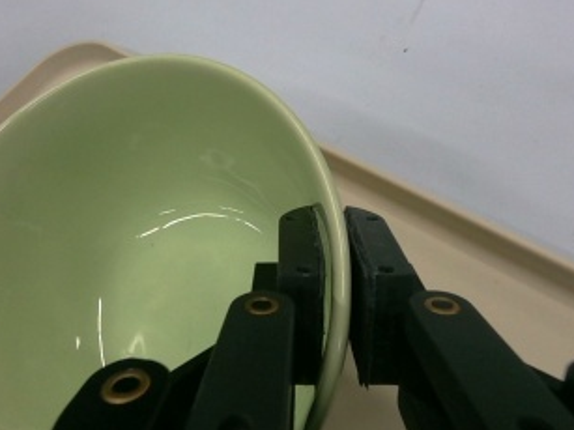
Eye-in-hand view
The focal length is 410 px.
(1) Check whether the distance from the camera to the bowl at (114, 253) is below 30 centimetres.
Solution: Yes
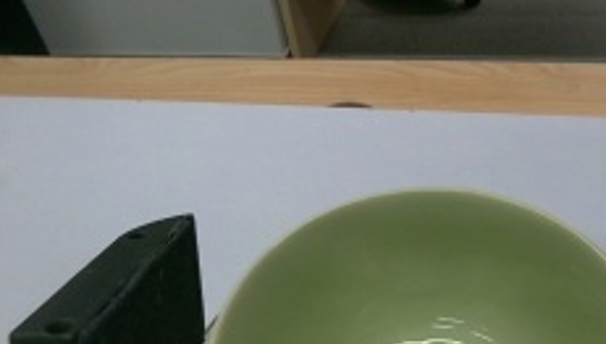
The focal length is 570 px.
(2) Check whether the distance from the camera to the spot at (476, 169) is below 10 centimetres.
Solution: No
